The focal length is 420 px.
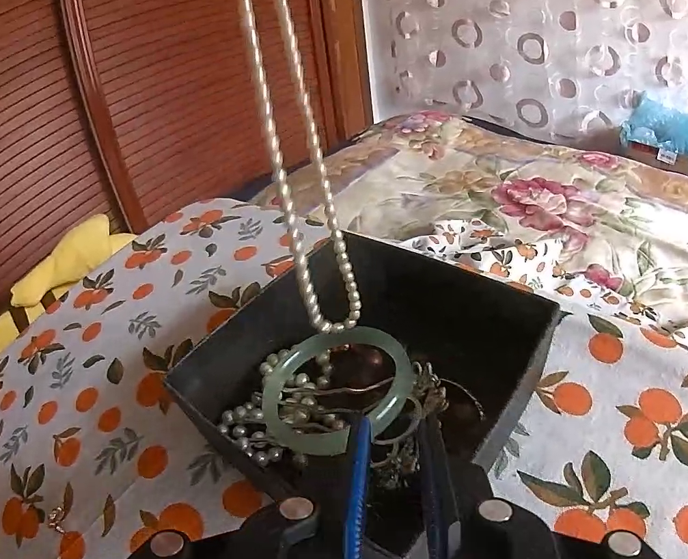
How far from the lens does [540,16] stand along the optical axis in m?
1.424

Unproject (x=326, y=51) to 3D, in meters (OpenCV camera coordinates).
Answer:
(-0.072, -0.702, 1.161)

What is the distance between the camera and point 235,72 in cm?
95.8

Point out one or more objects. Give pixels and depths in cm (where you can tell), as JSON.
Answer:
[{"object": "necklace", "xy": [322, 247]}, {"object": "green bangle", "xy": [342, 391]}, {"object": "cloth", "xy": [670, 480], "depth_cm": 13.7}, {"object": "black jewelry box", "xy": [465, 302], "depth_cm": 19.3}, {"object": "yellow plush toy", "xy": [55, 281], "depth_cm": 55.5}]

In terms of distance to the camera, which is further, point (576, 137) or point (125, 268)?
point (576, 137)

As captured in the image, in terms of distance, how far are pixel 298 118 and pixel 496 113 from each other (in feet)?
3.731

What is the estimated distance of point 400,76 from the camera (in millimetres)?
2042

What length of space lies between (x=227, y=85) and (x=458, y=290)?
97.6 centimetres

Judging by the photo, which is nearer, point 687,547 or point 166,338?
point 687,547

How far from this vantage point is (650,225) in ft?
2.541

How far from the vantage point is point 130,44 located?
0.712 m

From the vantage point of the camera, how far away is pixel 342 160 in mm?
1109

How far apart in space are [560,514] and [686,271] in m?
0.773

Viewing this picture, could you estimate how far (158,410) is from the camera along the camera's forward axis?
0.229 meters

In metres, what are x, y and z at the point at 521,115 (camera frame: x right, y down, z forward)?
(0.814, -0.801, 1.771)

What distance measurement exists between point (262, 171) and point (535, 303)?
3.492 feet

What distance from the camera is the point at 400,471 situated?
14.8cm

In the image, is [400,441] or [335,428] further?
[335,428]
